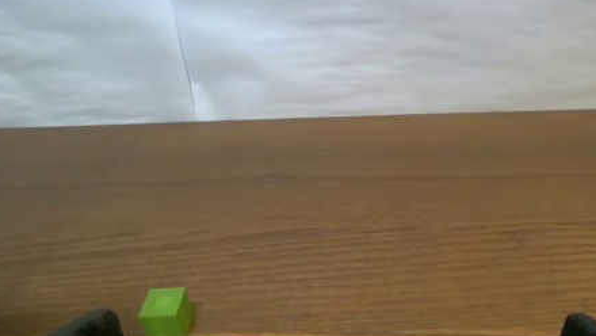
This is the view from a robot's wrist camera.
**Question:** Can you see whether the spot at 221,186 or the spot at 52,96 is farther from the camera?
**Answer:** the spot at 52,96

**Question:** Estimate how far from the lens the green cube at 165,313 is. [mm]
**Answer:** 310 millimeters

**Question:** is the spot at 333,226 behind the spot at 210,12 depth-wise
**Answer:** no

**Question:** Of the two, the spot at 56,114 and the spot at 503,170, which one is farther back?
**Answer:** the spot at 56,114

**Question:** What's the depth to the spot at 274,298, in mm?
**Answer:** 343 millimeters

